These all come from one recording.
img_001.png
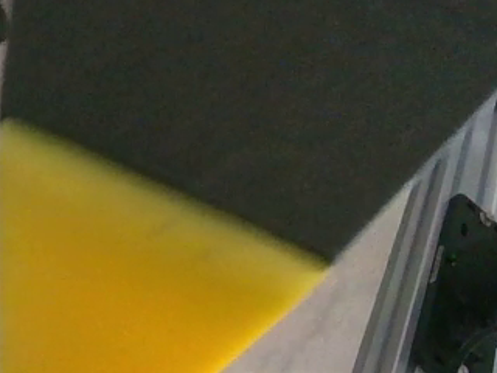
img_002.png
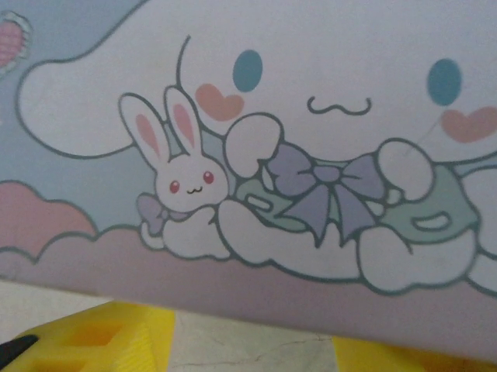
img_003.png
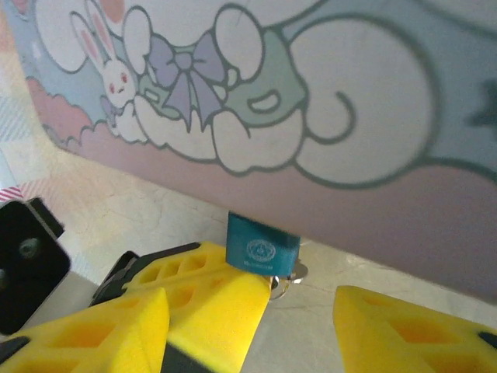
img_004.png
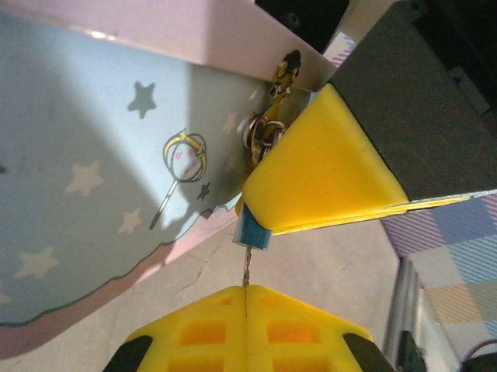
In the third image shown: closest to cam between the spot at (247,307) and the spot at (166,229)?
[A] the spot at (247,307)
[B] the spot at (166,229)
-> A
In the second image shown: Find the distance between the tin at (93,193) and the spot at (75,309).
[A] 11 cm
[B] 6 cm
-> A
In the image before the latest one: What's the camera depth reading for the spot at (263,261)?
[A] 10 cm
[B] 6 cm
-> A
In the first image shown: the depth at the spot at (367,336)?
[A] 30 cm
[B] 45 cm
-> B
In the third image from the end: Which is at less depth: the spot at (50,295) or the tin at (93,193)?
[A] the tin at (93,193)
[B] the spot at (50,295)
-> A
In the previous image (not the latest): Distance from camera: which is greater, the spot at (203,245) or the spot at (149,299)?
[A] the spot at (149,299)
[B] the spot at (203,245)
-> B
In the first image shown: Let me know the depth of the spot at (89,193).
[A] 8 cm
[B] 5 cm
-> B
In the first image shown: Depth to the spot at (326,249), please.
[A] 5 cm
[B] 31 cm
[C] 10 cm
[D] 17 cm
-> A
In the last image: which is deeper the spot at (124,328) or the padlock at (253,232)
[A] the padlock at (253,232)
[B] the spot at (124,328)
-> B
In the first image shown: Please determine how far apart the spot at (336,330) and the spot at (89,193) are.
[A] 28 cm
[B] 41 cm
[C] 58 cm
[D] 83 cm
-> B
